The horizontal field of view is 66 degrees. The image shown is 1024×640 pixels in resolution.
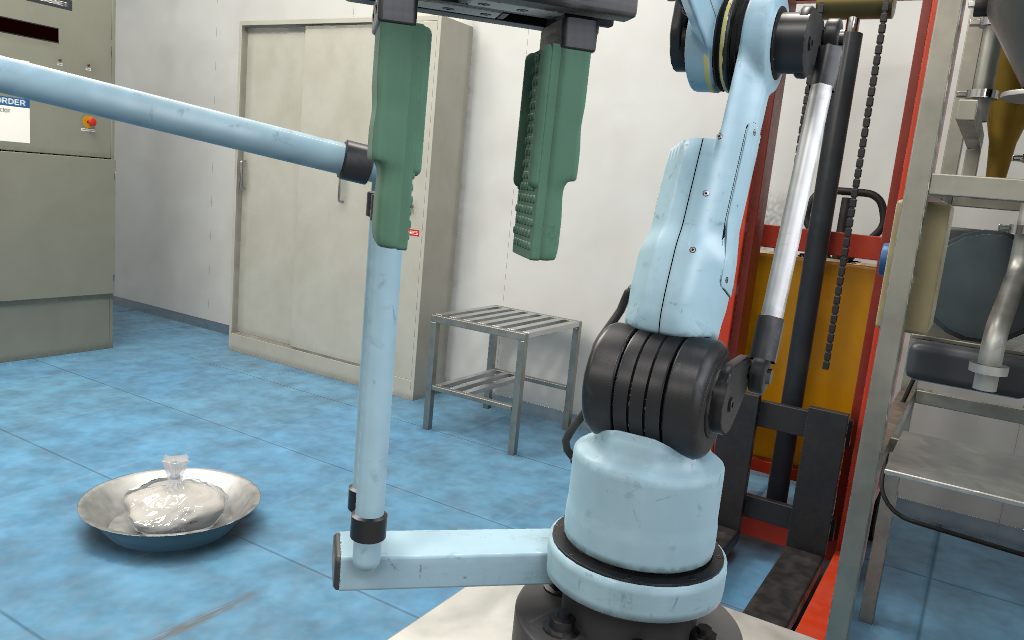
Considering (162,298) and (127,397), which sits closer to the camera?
(127,397)

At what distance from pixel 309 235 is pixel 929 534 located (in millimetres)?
3057

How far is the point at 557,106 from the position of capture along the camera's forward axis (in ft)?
0.902

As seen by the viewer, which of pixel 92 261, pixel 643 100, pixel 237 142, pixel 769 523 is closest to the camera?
pixel 237 142

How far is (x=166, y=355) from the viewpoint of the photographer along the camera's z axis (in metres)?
4.210

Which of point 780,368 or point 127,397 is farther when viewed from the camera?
point 127,397

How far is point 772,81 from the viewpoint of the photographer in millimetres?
545

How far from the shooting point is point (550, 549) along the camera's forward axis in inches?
21.07

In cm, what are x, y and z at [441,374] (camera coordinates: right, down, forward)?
(-35.3, 27.3, 397.3)

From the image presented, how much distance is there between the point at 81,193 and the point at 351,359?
157.0cm

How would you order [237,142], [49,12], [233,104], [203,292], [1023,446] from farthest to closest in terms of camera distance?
1. [203,292]
2. [233,104]
3. [49,12]
4. [1023,446]
5. [237,142]

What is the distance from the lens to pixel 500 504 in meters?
2.689

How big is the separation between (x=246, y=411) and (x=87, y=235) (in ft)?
4.689

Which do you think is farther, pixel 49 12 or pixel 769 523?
pixel 49 12

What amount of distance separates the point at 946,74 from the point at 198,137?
4.096ft

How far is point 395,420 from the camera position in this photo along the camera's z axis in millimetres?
3485

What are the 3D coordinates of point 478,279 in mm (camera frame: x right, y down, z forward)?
(-162, -196, 3841)

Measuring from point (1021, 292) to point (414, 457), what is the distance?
7.069 feet

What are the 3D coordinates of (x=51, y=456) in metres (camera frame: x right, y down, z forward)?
(-1.584, 0.469, 2.730)

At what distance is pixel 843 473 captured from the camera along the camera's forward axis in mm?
2334

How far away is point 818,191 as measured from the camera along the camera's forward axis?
231.4 cm

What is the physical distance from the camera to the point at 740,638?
54.0 centimetres

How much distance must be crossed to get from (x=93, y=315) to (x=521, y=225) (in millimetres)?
4412
